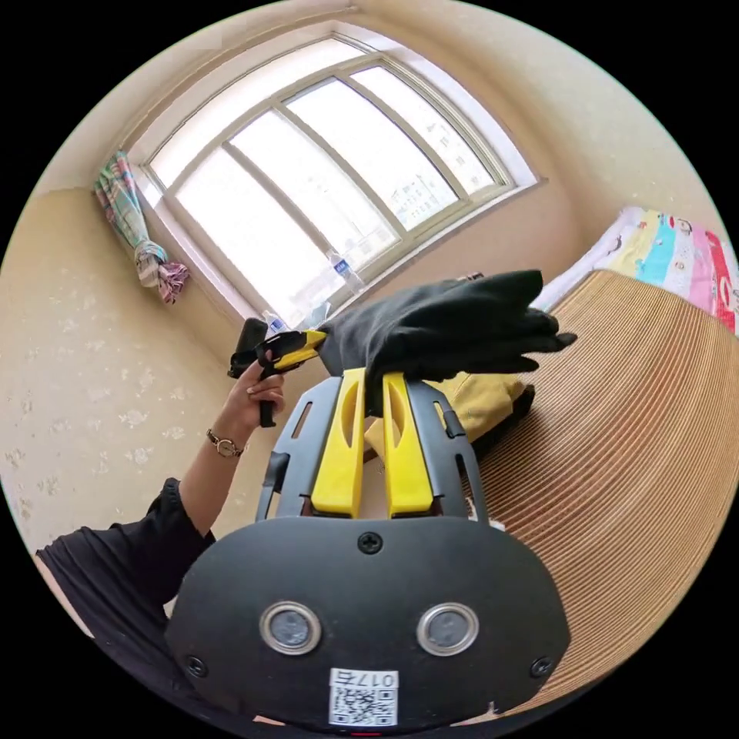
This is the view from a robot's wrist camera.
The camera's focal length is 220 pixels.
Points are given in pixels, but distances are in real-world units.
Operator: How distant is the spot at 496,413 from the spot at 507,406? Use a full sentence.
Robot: The spot at 507,406 and the spot at 496,413 sit about 26 millimeters from each other.
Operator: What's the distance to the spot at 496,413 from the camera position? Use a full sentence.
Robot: Measured from the camera, the spot at 496,413 is 376 millimeters away.
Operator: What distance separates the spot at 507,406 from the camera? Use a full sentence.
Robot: From the lens, the spot at 507,406 is about 370 millimeters away.
